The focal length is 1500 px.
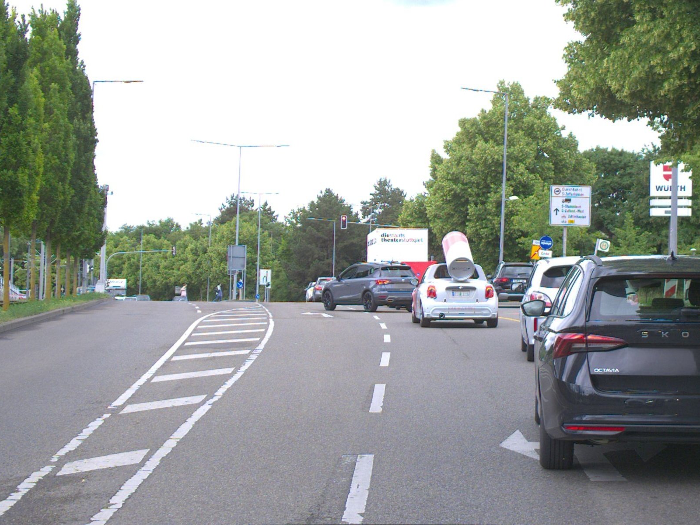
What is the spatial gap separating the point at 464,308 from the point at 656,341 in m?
23.5

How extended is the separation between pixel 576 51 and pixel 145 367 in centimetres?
1014

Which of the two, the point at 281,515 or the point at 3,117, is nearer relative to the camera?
the point at 281,515

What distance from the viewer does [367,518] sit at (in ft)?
27.7

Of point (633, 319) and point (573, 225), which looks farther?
point (573, 225)

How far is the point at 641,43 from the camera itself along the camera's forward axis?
22.2 m

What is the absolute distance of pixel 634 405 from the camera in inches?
352

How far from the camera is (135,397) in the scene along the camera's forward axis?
15382 millimetres

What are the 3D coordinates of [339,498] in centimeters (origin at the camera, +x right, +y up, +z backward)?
(-6, -144, -921)

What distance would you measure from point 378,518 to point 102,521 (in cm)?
154

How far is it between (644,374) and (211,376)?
9871 mm

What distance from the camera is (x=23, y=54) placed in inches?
1431

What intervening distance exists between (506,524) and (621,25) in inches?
665

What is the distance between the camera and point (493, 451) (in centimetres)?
1128

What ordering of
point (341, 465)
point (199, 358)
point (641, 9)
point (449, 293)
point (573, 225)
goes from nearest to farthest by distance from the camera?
point (341, 465)
point (199, 358)
point (641, 9)
point (449, 293)
point (573, 225)

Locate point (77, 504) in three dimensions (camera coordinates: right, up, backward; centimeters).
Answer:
(-163, -144, -899)

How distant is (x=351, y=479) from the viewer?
989 centimetres

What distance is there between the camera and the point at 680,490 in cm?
961

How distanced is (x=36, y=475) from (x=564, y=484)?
3.51m

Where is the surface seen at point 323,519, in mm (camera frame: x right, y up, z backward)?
(-148, -1431, -8425)

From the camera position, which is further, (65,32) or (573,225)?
(573,225)

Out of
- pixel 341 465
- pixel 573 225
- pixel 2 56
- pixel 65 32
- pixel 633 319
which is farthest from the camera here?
pixel 573 225

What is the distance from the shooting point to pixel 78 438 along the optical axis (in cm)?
1212
